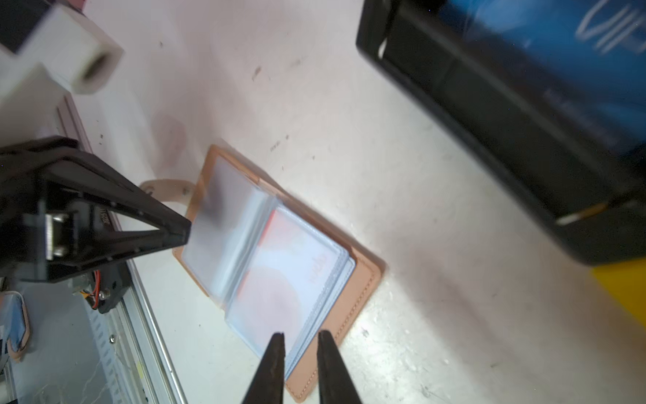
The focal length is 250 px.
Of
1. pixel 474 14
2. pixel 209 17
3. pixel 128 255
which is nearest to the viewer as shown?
pixel 474 14

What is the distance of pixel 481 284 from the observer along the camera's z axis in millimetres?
124

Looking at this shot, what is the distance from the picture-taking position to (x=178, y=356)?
221 millimetres

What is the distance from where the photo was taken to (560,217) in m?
0.087

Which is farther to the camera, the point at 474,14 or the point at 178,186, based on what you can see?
the point at 178,186

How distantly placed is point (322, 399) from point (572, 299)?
0.112 m

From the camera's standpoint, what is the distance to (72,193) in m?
0.124

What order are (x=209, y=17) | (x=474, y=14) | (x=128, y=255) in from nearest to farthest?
(x=474, y=14)
(x=128, y=255)
(x=209, y=17)

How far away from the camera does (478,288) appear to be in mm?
124

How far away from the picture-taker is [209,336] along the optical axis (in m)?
0.203

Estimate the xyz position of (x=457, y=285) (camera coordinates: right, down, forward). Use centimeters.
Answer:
(6.6, 3.9, 12.8)

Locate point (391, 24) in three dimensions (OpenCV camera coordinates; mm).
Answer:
(27, -66, 101)

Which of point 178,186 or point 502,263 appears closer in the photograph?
point 502,263

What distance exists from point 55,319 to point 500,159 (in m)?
0.573

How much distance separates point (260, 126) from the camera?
0.180 meters

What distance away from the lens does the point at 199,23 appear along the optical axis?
0.210 meters

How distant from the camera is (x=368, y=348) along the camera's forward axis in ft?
0.476

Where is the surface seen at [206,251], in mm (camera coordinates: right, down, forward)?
(-95, 38, 192)

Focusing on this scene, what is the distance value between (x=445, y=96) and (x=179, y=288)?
0.248 m

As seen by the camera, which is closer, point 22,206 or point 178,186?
point 22,206

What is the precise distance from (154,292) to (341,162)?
0.764 ft

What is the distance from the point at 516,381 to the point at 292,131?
6.68 inches

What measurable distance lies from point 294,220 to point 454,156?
9.4 cm
